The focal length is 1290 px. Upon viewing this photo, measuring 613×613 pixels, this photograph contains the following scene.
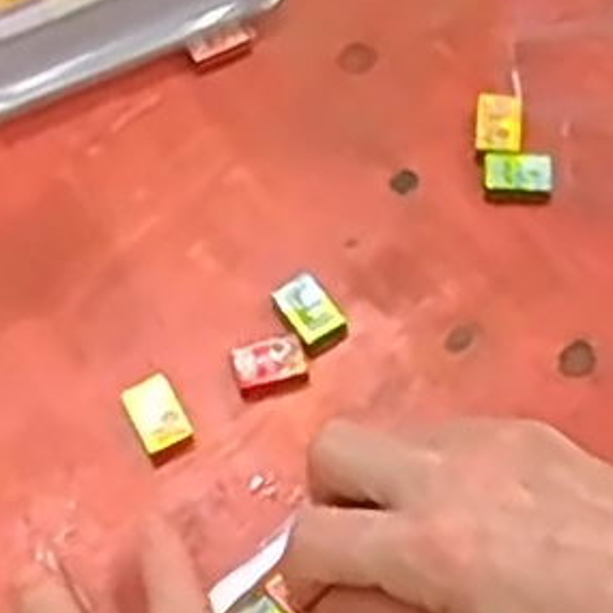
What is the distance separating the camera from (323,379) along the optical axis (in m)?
0.458

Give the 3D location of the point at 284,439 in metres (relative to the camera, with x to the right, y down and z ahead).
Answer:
(-0.008, 0.046, 0.448)

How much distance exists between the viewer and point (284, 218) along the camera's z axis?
0.493 m

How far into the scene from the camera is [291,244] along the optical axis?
48.7 centimetres

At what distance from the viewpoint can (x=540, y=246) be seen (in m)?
0.479

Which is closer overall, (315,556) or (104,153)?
(315,556)

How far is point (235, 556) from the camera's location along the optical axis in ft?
1.410

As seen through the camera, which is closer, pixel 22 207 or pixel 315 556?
pixel 315 556

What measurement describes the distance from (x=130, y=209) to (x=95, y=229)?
1.5cm

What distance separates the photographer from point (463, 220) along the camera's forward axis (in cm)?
48.6

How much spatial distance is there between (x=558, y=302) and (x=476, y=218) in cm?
4.4

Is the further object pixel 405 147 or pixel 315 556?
pixel 405 147

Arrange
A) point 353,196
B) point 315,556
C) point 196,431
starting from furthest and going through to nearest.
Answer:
point 353,196, point 196,431, point 315,556

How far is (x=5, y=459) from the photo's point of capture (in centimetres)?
44.7

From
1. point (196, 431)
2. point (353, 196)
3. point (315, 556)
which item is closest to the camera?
point (315, 556)

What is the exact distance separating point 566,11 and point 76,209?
0.214 metres

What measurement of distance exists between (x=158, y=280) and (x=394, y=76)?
13.0 cm

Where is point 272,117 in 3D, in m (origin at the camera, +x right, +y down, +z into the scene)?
(-0.014, -0.076, 0.513)

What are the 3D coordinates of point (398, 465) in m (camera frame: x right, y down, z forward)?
(0.027, 0.046, 0.378)

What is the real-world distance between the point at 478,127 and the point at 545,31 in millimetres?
54

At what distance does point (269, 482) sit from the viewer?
1.449ft

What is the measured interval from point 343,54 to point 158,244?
11.3 centimetres

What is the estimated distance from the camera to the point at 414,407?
17.89 inches
